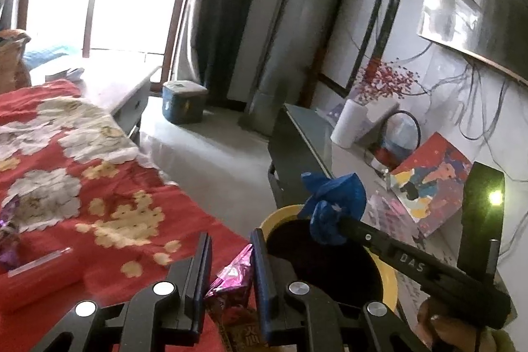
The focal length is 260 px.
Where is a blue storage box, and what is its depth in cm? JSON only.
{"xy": [183, 103], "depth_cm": 167.0}
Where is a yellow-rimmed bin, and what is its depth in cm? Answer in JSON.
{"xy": [278, 216], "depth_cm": 43.0}
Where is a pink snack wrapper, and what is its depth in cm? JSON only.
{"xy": [235, 279], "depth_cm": 9.6}
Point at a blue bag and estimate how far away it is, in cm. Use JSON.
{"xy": [336, 207], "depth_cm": 22.9}
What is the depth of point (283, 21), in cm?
145.3
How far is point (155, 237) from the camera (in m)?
0.259
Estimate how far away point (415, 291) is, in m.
0.441
